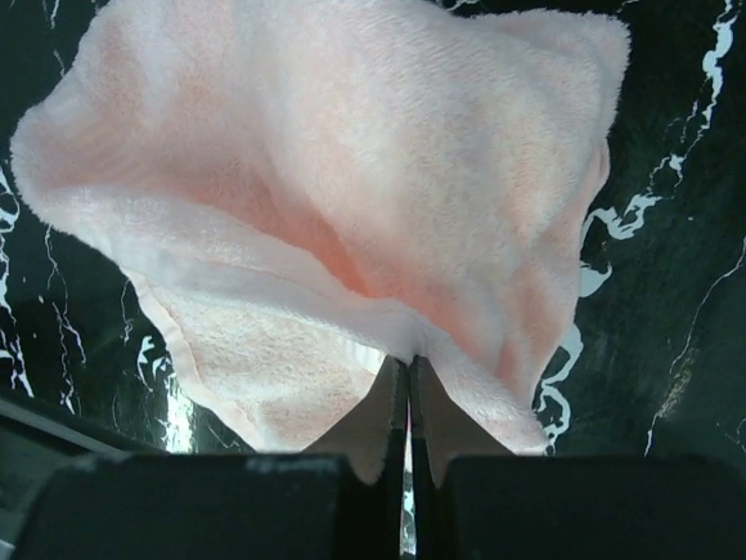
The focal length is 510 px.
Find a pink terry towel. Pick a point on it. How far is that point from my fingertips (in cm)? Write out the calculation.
Where the fingertips would meet: pixel (408, 367), depth ≈ 14.9 cm
Pink terry towel: pixel (329, 179), depth ≈ 18.2 cm
Forward = object depth - fingertip depth = 18.2 - 14.9 = 3.3 cm
Right of the fingertips ≈ -2.9 cm
Down from the fingertips ≈ -6.3 cm
Total distance = √(forward² + right² + down²) = √(3.3² + (-2.9)² + (-6.3)²) = 7.7 cm
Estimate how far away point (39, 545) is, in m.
0.031
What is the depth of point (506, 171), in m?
0.165
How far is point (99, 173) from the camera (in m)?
0.223
